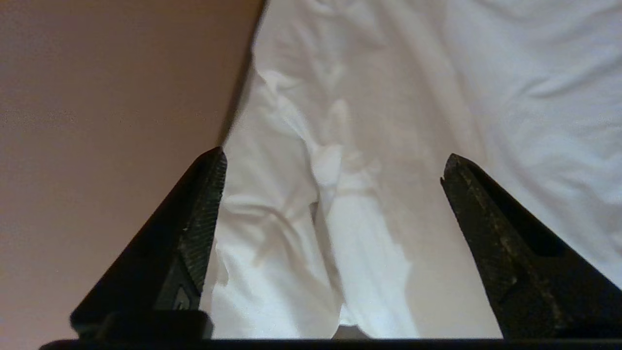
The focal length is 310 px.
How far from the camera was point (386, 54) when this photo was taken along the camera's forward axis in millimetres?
344

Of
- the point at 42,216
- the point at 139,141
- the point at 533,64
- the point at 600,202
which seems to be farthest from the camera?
the point at 139,141

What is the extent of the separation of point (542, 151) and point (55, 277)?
3.871ft

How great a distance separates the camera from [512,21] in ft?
0.99

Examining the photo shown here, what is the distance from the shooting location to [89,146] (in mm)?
883

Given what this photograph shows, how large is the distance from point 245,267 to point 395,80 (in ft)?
0.79

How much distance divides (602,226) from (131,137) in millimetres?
1084

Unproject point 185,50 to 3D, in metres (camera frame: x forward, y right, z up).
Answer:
(1.038, -0.422, 0.421)

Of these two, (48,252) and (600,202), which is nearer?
(600,202)

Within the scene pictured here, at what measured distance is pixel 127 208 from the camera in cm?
101.7

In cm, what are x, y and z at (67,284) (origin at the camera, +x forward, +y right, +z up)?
(93.1, -73.5, -32.3)

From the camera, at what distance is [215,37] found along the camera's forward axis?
3.645ft

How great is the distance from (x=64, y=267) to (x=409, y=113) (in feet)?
3.52

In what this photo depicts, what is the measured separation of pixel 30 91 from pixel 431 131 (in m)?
0.93

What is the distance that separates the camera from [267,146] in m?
0.34

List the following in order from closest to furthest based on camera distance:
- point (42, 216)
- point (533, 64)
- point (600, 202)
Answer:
point (600, 202), point (533, 64), point (42, 216)

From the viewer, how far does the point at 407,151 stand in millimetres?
307

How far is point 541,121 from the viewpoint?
278 millimetres

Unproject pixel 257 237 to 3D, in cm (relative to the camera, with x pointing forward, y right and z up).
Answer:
(29.6, -5.2, -5.8)

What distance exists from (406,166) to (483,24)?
0.540ft

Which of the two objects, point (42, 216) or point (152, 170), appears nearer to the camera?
point (42, 216)

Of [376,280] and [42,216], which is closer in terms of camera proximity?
[376,280]

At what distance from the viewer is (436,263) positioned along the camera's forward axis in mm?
296
